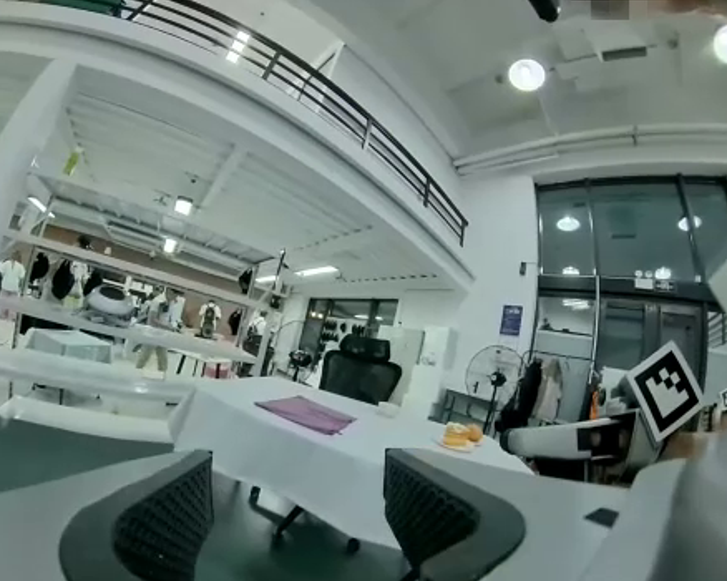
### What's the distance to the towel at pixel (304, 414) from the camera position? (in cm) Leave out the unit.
78

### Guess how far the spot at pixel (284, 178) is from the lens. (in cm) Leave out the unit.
273

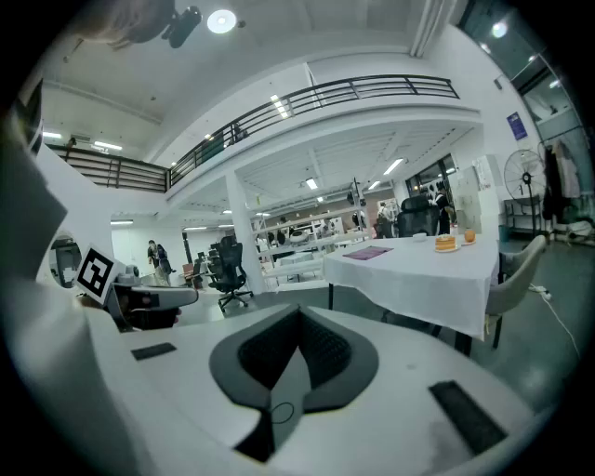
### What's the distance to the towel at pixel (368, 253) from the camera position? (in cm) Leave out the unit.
100

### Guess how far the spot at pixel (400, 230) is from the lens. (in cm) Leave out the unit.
149

